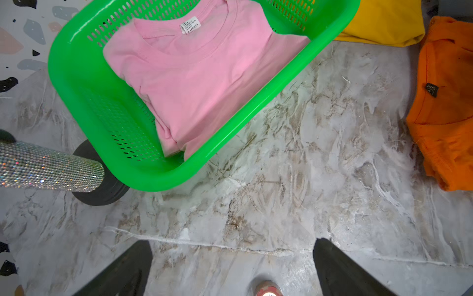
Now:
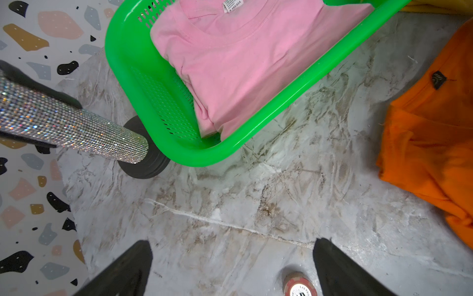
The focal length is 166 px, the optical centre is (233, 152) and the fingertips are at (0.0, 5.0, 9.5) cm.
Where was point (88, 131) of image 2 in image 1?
[25, 166]
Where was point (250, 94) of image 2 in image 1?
[212, 113]
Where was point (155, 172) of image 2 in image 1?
[115, 197]
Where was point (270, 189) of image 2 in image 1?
[236, 203]
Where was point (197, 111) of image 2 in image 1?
[159, 130]
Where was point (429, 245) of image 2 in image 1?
[371, 238]
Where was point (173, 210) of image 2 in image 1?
[138, 236]
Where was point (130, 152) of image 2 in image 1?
[82, 181]
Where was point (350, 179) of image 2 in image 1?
[306, 186]
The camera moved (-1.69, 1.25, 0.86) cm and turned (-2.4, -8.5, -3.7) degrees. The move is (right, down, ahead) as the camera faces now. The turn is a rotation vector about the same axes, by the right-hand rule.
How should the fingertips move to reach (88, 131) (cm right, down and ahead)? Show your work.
Same point in image 1: (25, 166)
Lens distortion: small, but non-square pixels can throw off triangulation
Depth by eye: about 15.4 cm
Right of the camera: about -13.6 cm
Down from the camera: about -1.9 cm
Offset = (right, down, depth) - fingertips = (-13.6, -1.9, 15.4) - (0.0, 5.0, 9.5) = (-13.6, -6.9, 5.9) cm
Between the fingers? no
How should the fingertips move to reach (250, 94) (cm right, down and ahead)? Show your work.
Same point in image 1: (212, 113)
Lens distortion: small
Without the rotation = (212, 113) rotated by (2.4, 8.5, 3.7) degrees = (239, 105)
Disparity in x = 239 - 250 = -11 px
Pixels from centre = 239 - 233 = 6 px
Depth = (focal length * move right - pixels from centre * move ahead) / disparity = (166 * (-1.69) - 6 * 0.86) / (-11) = (-280.54 - 5.16) / (-11) = -285.7 / (-11) = 26.0 cm
Right of the camera: about 2.7 cm
Down from the camera: about -8.5 cm
Offset = (right, down, depth) - fingertips = (2.7, -8.5, 26.0) - (0.0, 5.0, 9.5) = (2.7, -13.5, 16.5) cm
Between the fingers? no
